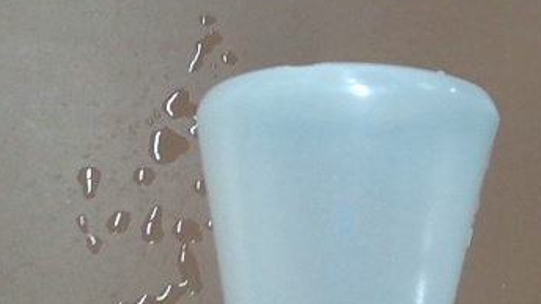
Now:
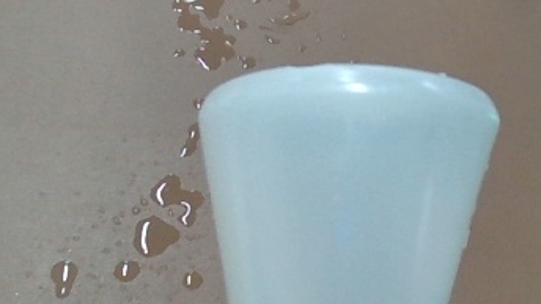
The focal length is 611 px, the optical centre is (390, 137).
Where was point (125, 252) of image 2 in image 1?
[141, 159]
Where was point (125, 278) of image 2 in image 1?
[142, 182]
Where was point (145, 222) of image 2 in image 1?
[158, 133]
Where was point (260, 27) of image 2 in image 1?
out of view
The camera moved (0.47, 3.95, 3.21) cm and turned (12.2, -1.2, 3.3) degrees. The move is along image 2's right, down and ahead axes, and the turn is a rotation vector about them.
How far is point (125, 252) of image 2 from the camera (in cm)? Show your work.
Match in image 1: (141, 159)
Lens distortion: small
With the camera's turn undone = (141, 159) rotated by (-12.2, 1.2, -3.3) degrees = (153, 306)
Shift in y = 306 - 252 = 54 px
Pixels from centre = 306 - 137 = 169 px
Depth = (focal length * move down - pixels from centre * move ahead) / shift = (611 * 3.95 - 169 * 3.21) / 54 = (2413.45 - 542.49) / 54 = 1870.96 / 54 = 34.6 cm
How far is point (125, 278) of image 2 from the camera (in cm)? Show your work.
Match in image 1: (142, 182)
Lens distortion: small
With the camera's turn undone = (142, 182) rotated by (-12.2, 1.2, -3.3) degrees = (154, 331)
Shift in y = 331 - 278 = 53 px
Pixels from centre = 331 - 137 = 194 px
Depth = (focal length * move down - pixels from centre * move ahead) / shift = (611 * 3.95 - 194 * 3.21) / 53 = (2413.45 - 622.74) / 53 = 1790.71 / 53 = 33.8 cm
